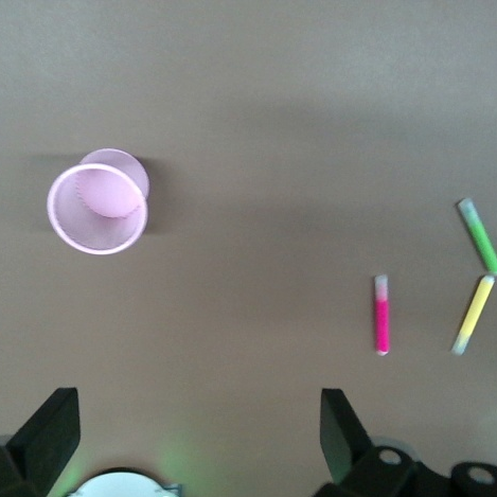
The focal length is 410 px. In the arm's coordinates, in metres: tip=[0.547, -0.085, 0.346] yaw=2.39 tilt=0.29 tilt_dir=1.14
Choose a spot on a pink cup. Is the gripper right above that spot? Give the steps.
Pink cup: at (95, 208)
Spot straight below the gripper: (188, 206)
Offset right in the image ≈ -0.107 m
Offset up in the image ≈ 0.005 m
Image right, in the arm's axes = (cos(yaw), sin(yaw)) = (cos(2.39), sin(2.39)) = (-0.731, 0.683)
Image up, in the arm's axes = (-sin(yaw), cos(yaw)) = (-0.683, -0.731)
Move = offset right × image right + offset up × image up = -0.107 × (-0.731, 0.683) + 0.005 × (-0.683, -0.731) = (0.075, -0.077) m
New position = tip + move = (0.547, -0.085) + (0.075, -0.077) = (0.622, -0.162) m
Distance to move = √(0.075² + (-0.077)²) = 0.107 m
Lined up (within 0.02 m)? 0.107 ≥ 0.02, so no
